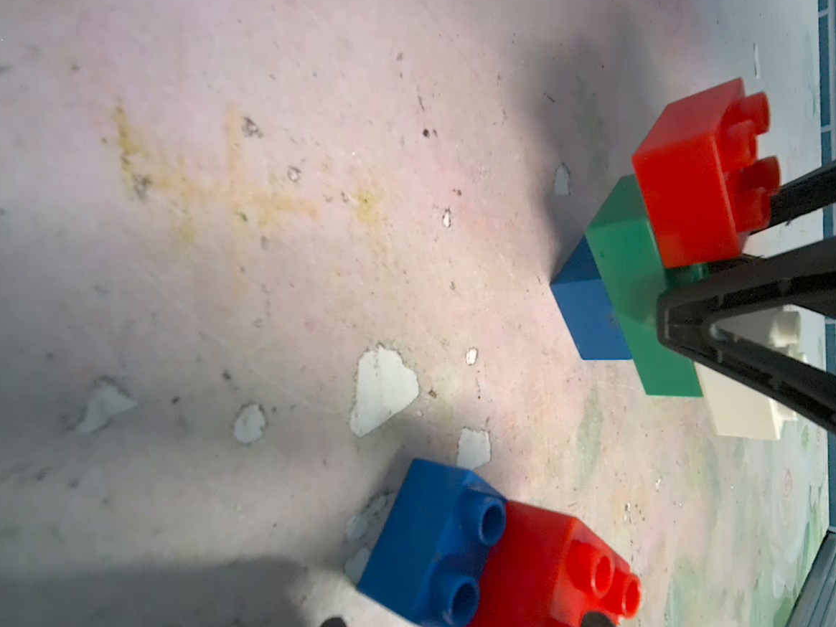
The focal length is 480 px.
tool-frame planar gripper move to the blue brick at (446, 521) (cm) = left 0.3 / up 1.3
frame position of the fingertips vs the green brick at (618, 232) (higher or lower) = lower
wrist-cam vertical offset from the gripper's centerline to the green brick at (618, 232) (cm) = up 5.5
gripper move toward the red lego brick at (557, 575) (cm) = right 1.9 / up 0.6 / forward 0.4
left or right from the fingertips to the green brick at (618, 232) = right
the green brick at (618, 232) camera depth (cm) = 13.0
